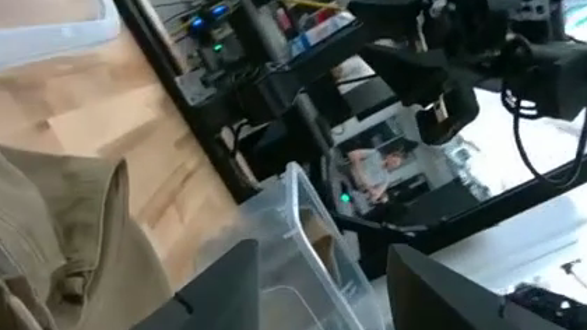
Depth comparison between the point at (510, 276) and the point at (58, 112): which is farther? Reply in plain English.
Probably the point at (510, 276).
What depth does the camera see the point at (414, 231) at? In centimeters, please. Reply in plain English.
79.7 centimetres or so.
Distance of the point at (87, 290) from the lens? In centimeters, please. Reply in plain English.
Looks like 28.7 centimetres.
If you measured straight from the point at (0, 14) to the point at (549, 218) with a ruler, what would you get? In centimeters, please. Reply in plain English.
About 384.6 centimetres, straight-line.
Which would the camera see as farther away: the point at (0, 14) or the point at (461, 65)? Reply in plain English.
The point at (461, 65) is the farther one.
